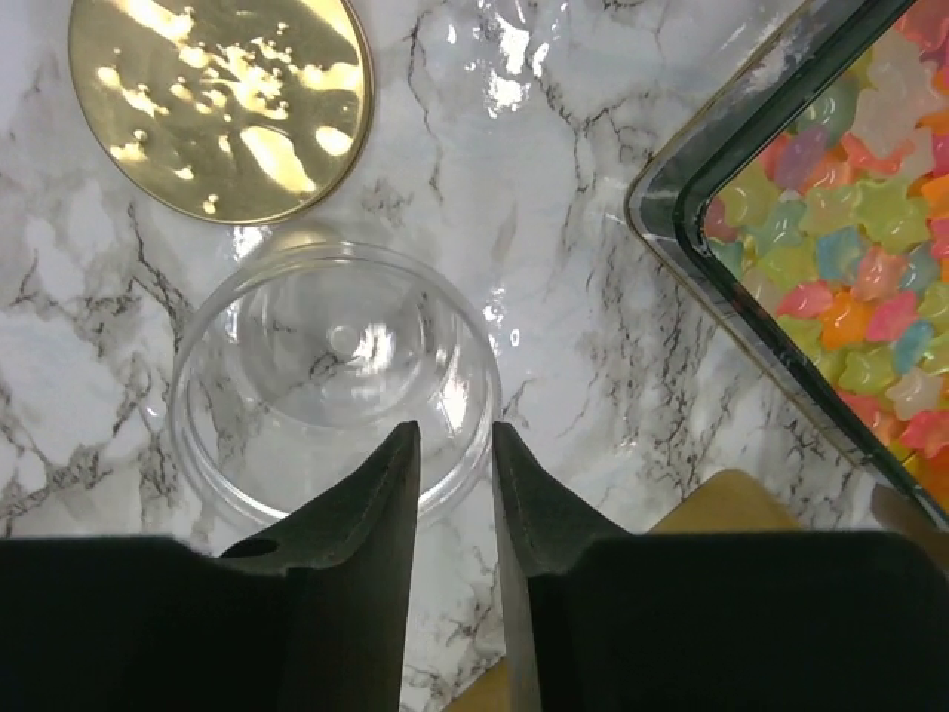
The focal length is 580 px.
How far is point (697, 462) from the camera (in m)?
0.24
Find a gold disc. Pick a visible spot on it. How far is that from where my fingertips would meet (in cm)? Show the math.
Where the fingertips would meet: at (454, 436), depth ≈ 14.9 cm
Gold disc: at (229, 104), depth ≈ 16.8 cm
Ahead = object depth − fingertip depth = 16.8 − 14.9 = 1.9 cm
Right of the fingertips ≈ -6.7 cm
Down from the fingertips ≈ -9.4 cm
Distance = √(ahead² + right² + down²) = √(1.9² + (-6.7)² + (-9.4)²) = 11.7 cm
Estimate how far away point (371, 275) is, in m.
0.20
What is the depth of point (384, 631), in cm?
9.8
